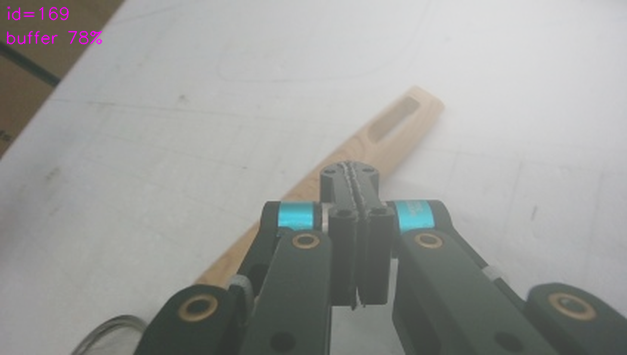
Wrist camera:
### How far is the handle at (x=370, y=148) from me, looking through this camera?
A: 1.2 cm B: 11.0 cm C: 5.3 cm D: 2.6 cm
B: 11.0 cm

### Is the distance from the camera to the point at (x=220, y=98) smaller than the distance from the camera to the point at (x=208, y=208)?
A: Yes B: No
B: No

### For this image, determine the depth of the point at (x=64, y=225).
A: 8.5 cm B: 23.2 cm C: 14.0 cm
B: 23.2 cm

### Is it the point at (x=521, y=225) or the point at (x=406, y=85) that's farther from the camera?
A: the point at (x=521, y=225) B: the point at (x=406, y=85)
B: the point at (x=406, y=85)

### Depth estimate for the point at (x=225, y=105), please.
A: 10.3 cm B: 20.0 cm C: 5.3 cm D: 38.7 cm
B: 20.0 cm

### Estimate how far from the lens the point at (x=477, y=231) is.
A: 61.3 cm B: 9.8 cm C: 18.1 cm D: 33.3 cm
B: 9.8 cm

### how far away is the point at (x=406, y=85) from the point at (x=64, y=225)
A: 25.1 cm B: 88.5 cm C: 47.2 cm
A: 25.1 cm

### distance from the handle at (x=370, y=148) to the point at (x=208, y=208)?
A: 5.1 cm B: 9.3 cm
B: 9.3 cm

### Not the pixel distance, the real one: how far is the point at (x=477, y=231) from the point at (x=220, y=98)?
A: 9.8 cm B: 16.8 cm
B: 16.8 cm

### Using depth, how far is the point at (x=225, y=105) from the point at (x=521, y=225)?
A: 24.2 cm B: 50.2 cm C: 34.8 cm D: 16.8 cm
D: 16.8 cm

